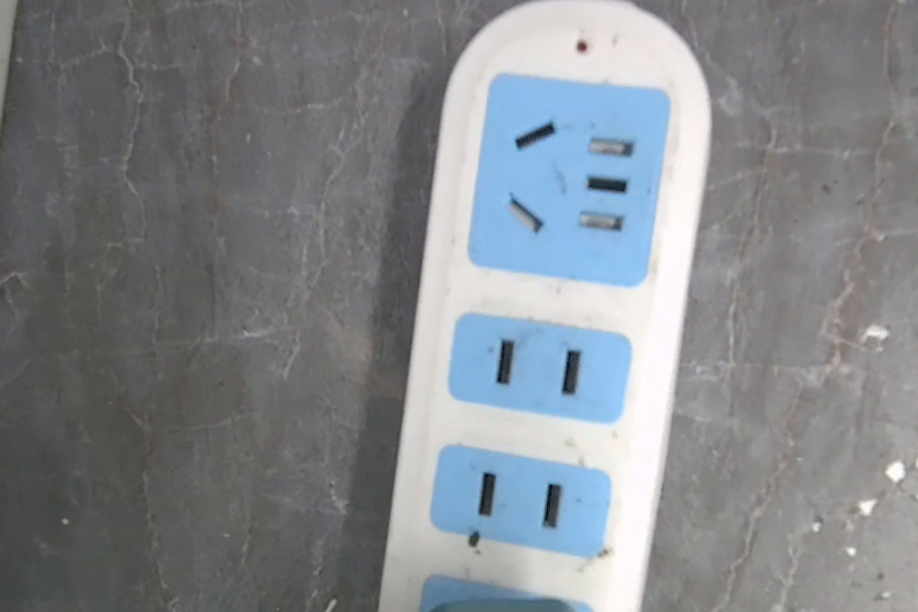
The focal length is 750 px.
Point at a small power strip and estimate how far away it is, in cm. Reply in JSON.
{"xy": [570, 162], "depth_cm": 13.9}
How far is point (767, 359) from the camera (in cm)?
16.3
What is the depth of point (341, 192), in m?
0.17
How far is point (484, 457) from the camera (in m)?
0.14
